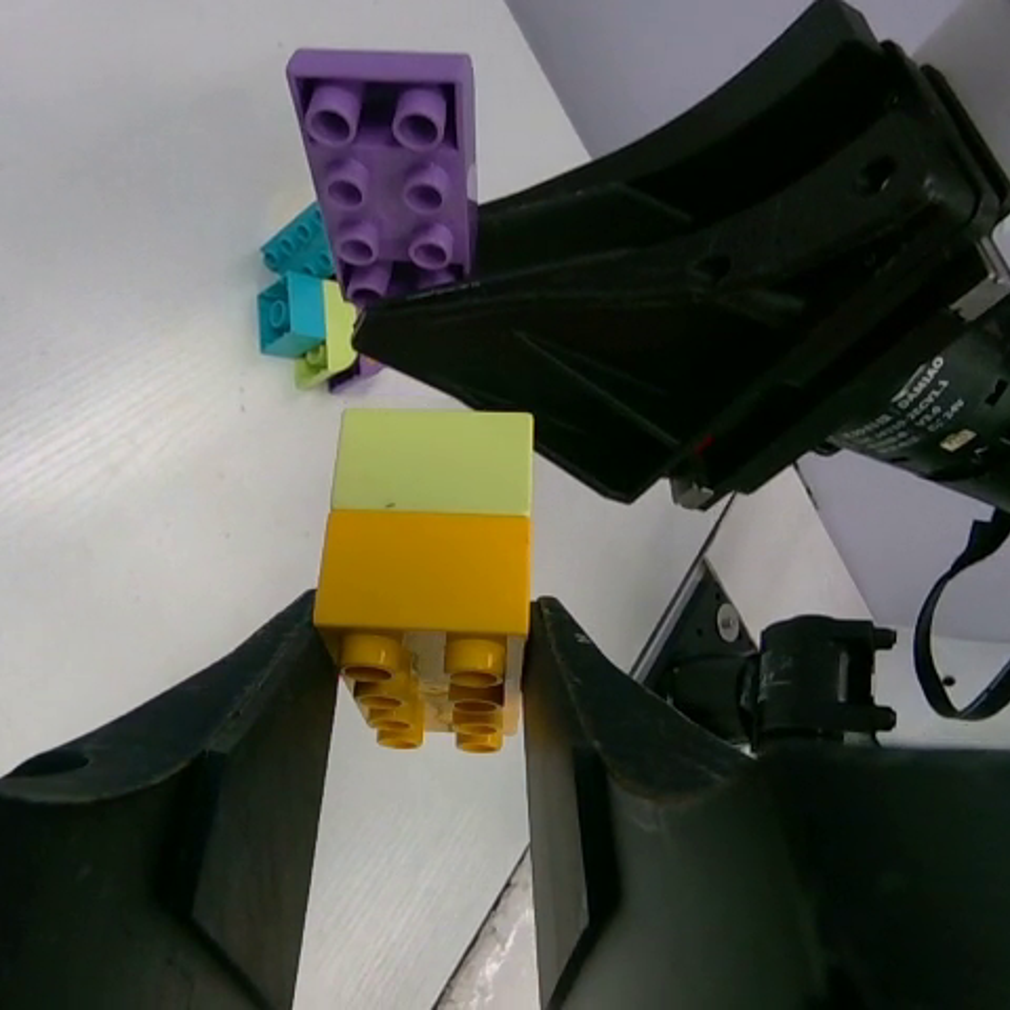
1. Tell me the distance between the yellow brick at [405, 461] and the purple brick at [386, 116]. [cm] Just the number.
6.9
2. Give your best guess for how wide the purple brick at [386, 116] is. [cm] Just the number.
3.2
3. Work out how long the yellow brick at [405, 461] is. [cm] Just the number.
3.0
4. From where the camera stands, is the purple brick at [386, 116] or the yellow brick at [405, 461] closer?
yellow brick
